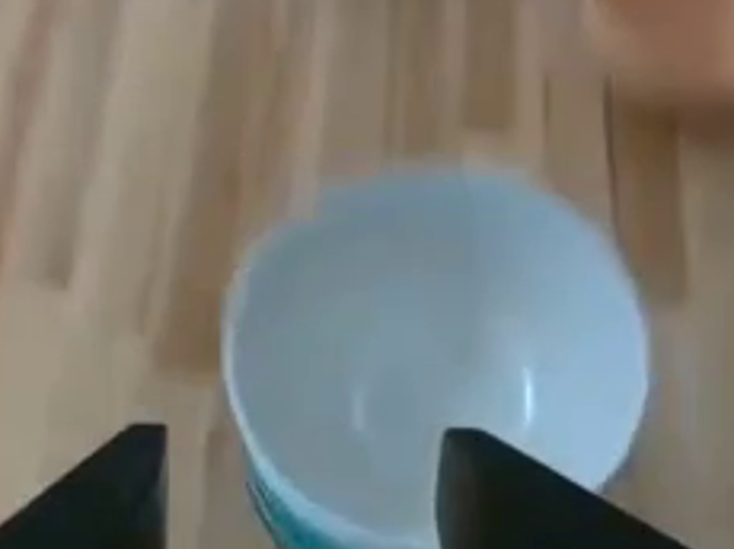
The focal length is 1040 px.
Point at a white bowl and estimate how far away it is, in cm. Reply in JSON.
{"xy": [435, 311], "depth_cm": 43.5}
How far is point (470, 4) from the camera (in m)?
0.694
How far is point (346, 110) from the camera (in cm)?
65.7
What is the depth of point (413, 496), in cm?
39.6
